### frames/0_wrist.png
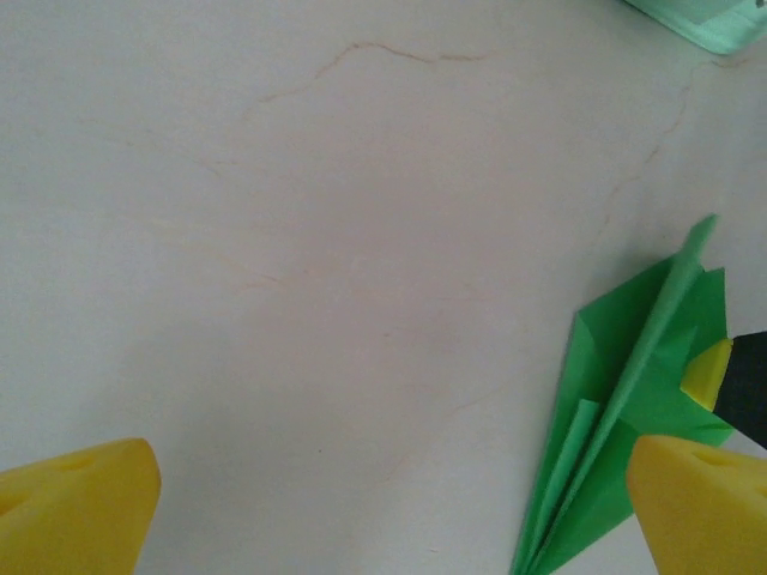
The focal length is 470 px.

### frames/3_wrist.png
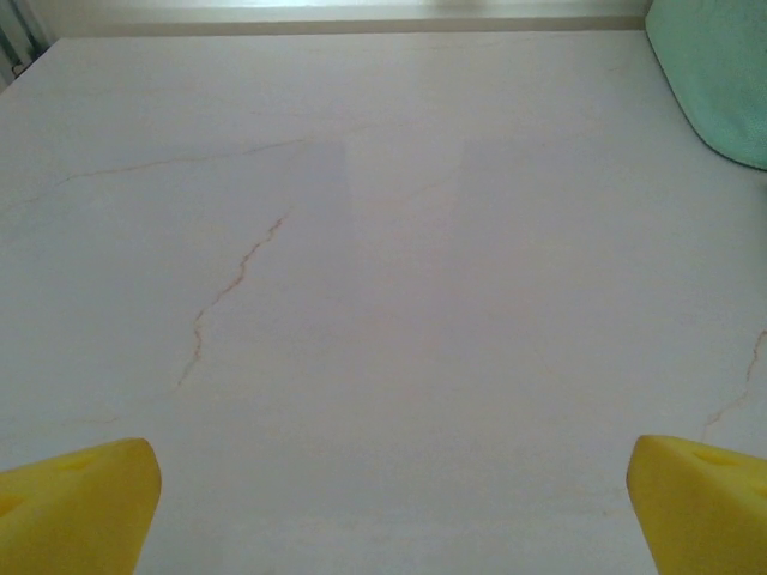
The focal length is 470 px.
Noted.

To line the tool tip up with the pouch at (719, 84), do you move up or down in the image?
up
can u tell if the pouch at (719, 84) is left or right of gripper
right
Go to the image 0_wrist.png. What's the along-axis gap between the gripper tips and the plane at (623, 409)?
11.3 cm
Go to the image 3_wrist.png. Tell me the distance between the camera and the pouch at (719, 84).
25.6 cm
